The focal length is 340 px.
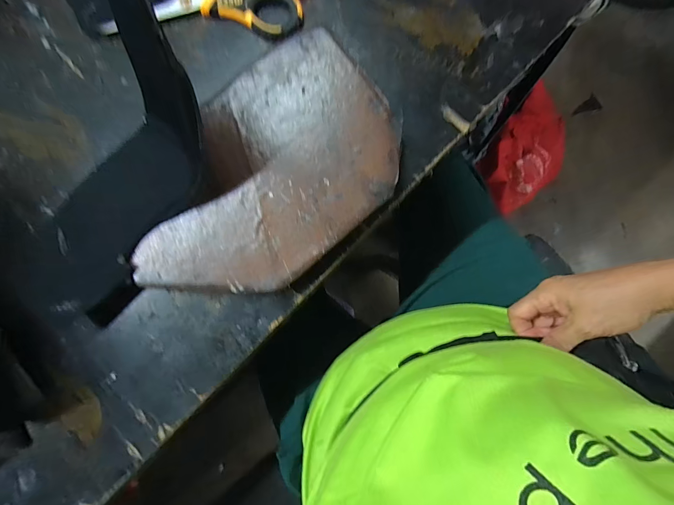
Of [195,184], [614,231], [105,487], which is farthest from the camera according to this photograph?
[614,231]

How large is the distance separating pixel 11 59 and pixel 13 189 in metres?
0.127

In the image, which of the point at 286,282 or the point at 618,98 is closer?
the point at 286,282

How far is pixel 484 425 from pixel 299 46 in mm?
326

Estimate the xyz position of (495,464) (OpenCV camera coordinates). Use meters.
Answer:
(0.083, 0.111, 0.178)

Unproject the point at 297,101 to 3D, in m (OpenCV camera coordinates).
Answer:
(-0.035, -0.135, 0.304)

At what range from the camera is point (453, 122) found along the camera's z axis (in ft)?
1.035

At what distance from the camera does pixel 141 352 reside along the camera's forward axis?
0.321 meters

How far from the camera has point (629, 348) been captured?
1.107 feet

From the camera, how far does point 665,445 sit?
15.7 cm

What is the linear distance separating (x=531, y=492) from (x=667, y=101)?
1.449 m

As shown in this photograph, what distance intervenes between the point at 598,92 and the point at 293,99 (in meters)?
1.176

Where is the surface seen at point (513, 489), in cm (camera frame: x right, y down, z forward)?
(8.5, 11.5, 16.5)

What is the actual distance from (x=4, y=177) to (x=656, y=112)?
1499 millimetres

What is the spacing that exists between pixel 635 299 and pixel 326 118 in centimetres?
29.8

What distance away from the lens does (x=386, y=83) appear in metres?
0.316

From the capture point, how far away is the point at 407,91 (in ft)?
1.041

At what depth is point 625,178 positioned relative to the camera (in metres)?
1.057

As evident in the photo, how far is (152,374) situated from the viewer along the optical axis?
1.048 feet

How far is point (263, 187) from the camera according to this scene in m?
0.302

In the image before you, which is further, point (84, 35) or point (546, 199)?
point (546, 199)

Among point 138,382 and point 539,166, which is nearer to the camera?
point 138,382

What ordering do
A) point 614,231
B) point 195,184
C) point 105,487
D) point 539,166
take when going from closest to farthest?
1. point 195,184
2. point 105,487
3. point 539,166
4. point 614,231
